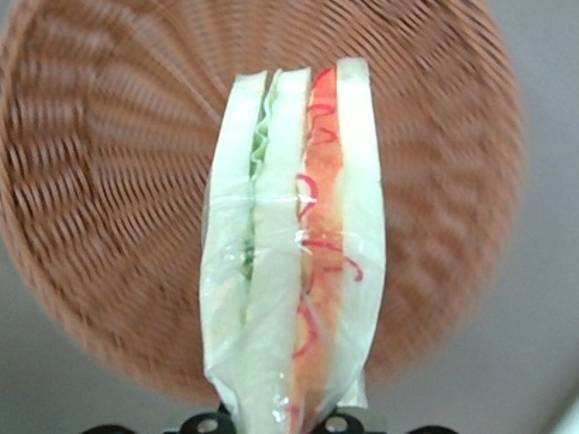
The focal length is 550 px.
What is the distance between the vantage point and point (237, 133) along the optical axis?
0.503ft

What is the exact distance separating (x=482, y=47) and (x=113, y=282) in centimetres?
25.4

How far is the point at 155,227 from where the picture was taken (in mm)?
350

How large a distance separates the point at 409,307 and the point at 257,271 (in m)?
0.20

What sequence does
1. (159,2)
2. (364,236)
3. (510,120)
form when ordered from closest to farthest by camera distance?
(364,236), (510,120), (159,2)

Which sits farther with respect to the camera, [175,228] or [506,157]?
[175,228]

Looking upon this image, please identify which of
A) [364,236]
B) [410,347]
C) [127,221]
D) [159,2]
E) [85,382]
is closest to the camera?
[364,236]

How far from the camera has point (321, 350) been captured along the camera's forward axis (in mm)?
126

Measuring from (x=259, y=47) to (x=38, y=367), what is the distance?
264 millimetres

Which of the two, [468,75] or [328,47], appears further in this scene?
[328,47]

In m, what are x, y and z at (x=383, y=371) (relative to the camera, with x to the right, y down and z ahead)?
(0.054, 0.087, 0.308)

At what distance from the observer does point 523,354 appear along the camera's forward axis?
357 mm

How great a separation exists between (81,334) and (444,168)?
232 millimetres

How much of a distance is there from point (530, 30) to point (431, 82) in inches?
2.85

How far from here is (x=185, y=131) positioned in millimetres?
340

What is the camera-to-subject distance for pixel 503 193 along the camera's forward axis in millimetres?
282

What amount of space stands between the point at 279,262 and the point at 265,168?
27 millimetres

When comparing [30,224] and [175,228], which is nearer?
[30,224]

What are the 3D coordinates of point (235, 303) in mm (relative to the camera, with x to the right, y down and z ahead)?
(-13, 21, 132)

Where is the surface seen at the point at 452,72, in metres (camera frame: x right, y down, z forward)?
(0.091, -0.081, 0.297)

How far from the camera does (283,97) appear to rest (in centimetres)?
15.7

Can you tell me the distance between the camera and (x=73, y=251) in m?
0.34

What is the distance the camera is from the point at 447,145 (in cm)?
31.7
